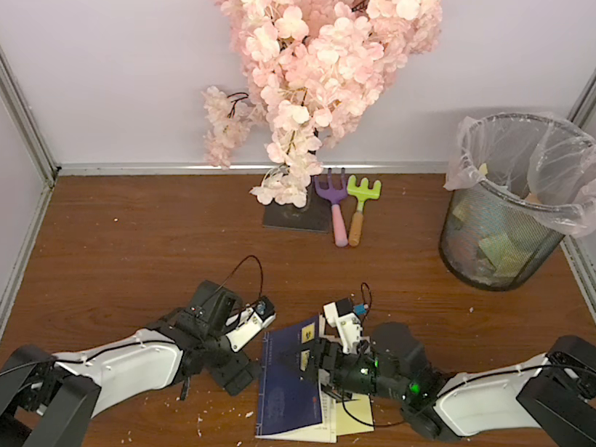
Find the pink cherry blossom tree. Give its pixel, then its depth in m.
(307, 34), 0.674 m
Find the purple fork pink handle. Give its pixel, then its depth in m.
(332, 193), 1.184 m
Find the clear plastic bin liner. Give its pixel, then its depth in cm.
(545, 167), 95.7 cm
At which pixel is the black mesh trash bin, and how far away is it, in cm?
(520, 185), 103.3 cm
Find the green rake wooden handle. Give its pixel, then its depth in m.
(362, 191), 1.184 m
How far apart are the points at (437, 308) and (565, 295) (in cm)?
26.0
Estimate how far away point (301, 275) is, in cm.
105.0
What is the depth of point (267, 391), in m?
0.888
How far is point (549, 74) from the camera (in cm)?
107.8
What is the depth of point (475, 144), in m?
0.951
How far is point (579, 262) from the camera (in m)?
1.099
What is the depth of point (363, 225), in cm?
111.7
